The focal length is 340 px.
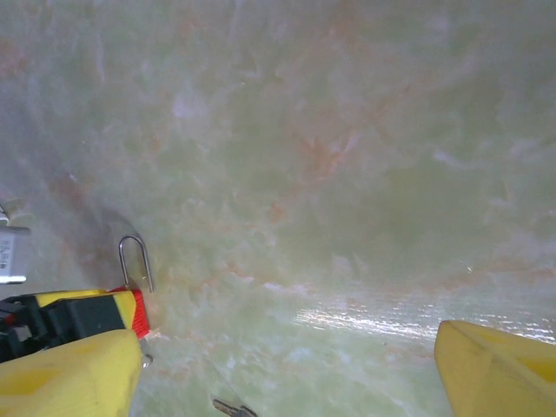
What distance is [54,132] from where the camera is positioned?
1.131ft

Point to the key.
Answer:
[233,408]

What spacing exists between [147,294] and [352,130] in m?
0.253

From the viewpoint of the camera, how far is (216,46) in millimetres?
226

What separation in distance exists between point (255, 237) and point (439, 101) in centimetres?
14.5

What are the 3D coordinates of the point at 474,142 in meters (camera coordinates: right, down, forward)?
(0.096, -0.033, 0.165)

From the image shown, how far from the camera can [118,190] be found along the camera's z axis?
0.313 meters

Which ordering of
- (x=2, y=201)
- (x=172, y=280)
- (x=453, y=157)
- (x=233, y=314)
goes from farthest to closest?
(x=2, y=201), (x=172, y=280), (x=233, y=314), (x=453, y=157)

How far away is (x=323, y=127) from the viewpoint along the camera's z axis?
7.95 inches

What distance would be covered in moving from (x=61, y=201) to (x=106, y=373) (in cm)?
35.5

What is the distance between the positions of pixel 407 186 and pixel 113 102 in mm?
251

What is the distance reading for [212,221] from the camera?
26.4 centimetres

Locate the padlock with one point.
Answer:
(139, 314)

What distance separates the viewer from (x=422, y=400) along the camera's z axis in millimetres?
210

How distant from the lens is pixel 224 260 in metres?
0.267

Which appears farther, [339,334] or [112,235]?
[112,235]

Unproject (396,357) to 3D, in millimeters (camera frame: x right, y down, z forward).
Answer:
(73, 94, 212)

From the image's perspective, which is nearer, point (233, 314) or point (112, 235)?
point (233, 314)

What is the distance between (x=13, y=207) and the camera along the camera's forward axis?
0.430 meters
